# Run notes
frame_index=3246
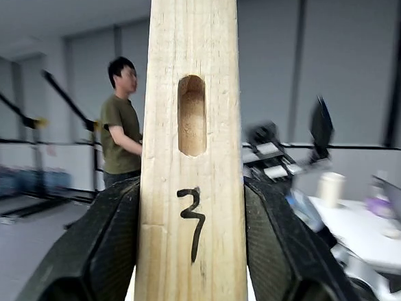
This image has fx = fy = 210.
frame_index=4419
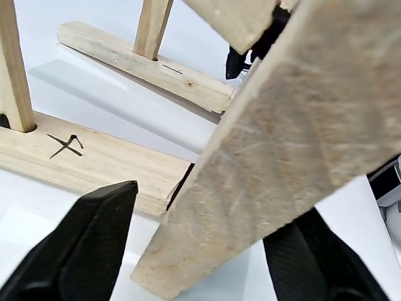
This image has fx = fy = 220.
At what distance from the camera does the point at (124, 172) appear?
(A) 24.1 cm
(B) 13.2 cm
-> B
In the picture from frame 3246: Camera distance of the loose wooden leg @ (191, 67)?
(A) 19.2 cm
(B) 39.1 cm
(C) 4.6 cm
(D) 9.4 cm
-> D
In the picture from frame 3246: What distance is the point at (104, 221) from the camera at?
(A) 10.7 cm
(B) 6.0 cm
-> B
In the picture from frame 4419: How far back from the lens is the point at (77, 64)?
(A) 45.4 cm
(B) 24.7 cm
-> B
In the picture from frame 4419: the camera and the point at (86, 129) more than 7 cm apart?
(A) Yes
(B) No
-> A
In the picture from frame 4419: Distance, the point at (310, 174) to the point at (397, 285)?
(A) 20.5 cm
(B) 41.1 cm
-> A
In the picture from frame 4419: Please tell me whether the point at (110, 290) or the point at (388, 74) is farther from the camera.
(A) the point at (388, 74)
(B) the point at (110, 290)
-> B
